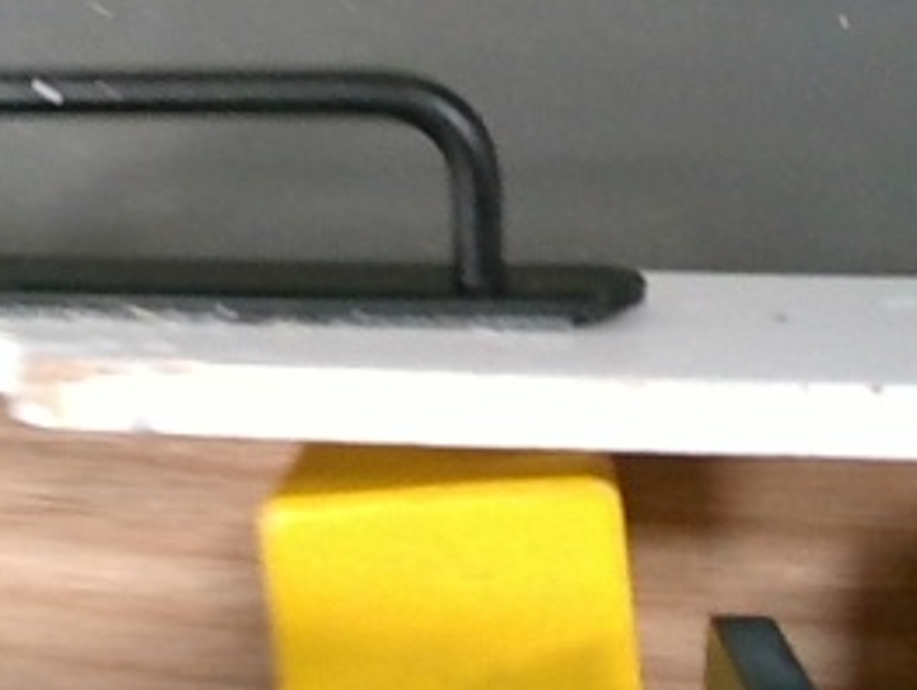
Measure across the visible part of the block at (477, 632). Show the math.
Actual size ~ 4.4 cm
Opposite edges: (273, 650), (632, 620)
Size in the image = sqrt((632 - 273)**2 + (650 - 620)**2) = 360 px
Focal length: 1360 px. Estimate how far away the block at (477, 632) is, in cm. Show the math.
Distance from the camera = focal length * actual size / size in the image = 1360 * 4.4 / 360 = 16.6 cm
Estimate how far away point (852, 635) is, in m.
0.224
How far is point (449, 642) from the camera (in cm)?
16.6
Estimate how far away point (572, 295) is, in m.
0.188
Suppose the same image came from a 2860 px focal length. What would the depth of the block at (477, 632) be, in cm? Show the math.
Distance from the camera = focal length * actual size / size in the image = 2860 * 4.4 / 360 = 35.0 cm
